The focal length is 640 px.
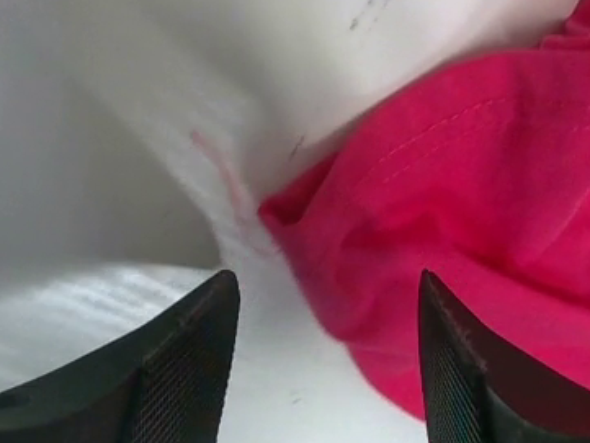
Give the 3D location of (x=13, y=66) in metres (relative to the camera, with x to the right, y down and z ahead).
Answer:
(-0.047, -0.026, 0.111)

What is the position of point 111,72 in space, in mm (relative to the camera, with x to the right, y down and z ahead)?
(-33, -27, 119)

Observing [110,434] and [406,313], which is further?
[406,313]

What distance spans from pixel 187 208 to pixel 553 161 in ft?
0.30

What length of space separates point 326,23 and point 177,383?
0.254 feet

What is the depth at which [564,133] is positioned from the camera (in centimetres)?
15.1

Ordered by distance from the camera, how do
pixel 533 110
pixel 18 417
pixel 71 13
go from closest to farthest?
pixel 18 417 → pixel 71 13 → pixel 533 110

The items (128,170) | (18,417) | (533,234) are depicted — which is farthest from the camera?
(533,234)

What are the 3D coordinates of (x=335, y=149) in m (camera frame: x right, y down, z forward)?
(0.010, -0.017, 0.152)

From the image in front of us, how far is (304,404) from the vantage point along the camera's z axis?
20.1cm

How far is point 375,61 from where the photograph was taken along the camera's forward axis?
0.471 feet

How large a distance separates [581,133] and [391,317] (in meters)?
0.07

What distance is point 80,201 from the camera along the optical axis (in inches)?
5.12

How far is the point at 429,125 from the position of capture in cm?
15.1

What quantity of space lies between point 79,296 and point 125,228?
19 millimetres

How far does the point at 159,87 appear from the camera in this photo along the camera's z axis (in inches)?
4.89

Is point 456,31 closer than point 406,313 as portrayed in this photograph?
Yes

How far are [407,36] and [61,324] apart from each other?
0.326 ft

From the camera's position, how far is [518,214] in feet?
0.56

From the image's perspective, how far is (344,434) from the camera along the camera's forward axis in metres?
0.22

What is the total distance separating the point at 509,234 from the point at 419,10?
0.07m

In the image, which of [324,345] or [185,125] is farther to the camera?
[324,345]

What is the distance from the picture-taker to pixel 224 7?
0.12 meters
